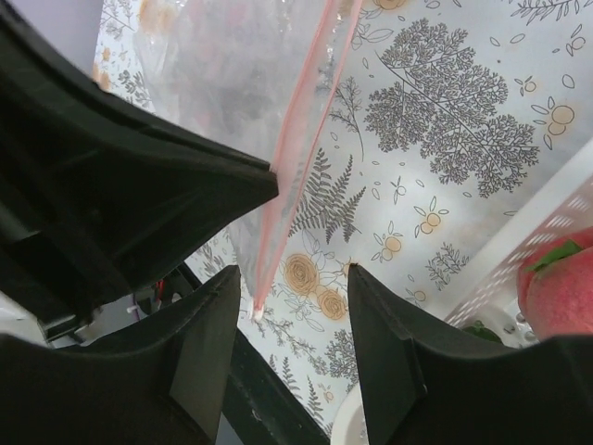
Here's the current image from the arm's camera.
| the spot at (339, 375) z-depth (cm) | 32.8 |
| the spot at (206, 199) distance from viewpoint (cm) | 15.2 |
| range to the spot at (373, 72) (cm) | 27.0 |
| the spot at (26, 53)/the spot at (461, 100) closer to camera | spot at (26, 53) |
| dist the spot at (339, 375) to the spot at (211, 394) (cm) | 25.2 |
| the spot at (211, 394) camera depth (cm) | 10.0 |
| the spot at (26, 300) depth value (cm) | 11.2 |
